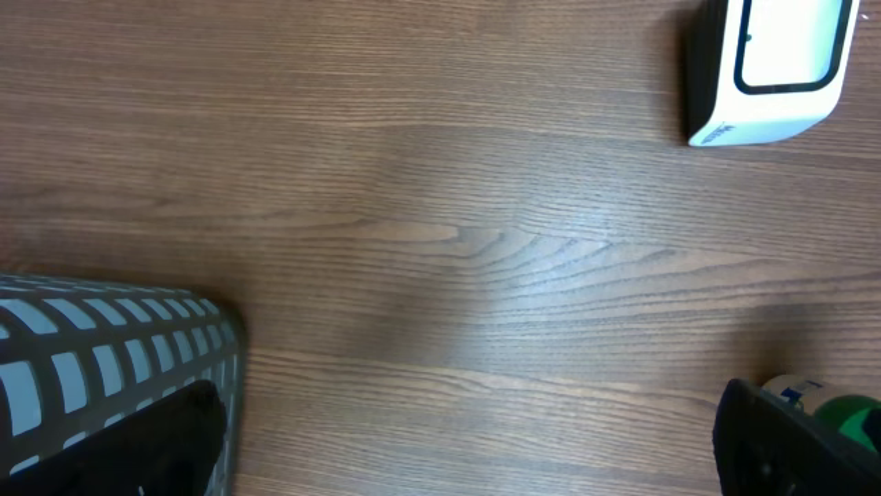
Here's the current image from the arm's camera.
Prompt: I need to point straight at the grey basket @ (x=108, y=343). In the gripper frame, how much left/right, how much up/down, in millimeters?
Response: 154 mm left; 58 mm down.

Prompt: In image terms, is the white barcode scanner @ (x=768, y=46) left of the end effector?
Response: No.

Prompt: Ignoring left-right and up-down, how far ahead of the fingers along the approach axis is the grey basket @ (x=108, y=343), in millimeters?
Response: Approximately 94 mm.

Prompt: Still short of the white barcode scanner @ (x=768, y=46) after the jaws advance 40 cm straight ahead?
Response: No.

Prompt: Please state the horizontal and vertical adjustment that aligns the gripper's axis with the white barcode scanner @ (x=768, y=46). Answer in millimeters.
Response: 229 mm right; 64 mm up.

